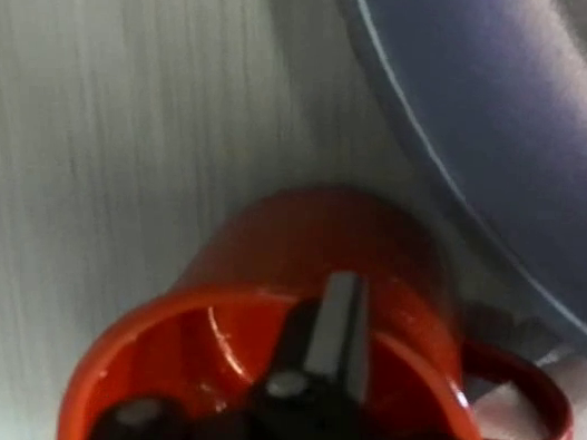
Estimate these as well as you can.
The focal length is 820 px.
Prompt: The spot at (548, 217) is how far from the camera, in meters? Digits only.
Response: 0.186

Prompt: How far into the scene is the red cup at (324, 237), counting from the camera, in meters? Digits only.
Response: 0.193

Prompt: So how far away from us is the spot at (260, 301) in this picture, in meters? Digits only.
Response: 0.162

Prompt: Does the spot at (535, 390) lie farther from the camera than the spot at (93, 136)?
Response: no

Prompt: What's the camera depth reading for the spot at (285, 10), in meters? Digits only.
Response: 0.223

